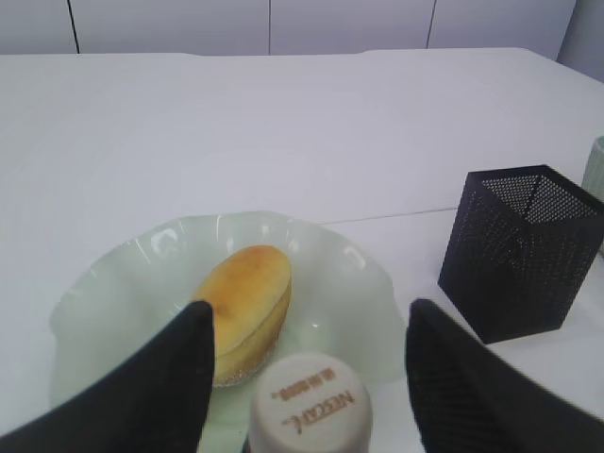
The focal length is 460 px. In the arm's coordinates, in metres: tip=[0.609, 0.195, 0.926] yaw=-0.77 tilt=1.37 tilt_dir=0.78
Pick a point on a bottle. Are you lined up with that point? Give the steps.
Bottle: pixel (311, 403)
Spot straight below the gripper: (307, 361)
Gap right in the picture: about 0.001 m
Gap up in the picture: about -0.013 m
Picture right, in the arm's axes = (cos(yaw), sin(yaw)) = (cos(-0.77), sin(-0.77)) = (0.718, -0.696)
Picture up, in the arm's axes = (-sin(yaw), cos(yaw)) = (0.696, 0.718)
Move = gap right * picture right + gap up * picture up = 0.001 * (0.718, -0.696) + (-0.013) * (0.696, 0.718) = (-0.008, -0.010) m
Target = tip + move = (0.609, 0.195) + (-0.008, -0.010) = (0.601, 0.185) m
Distance to move = sqrt((-0.008)^2 + (-0.010)^2) = 0.013 m
Lined up (within 0.02 m)? 0.013 < 0.02, so yes
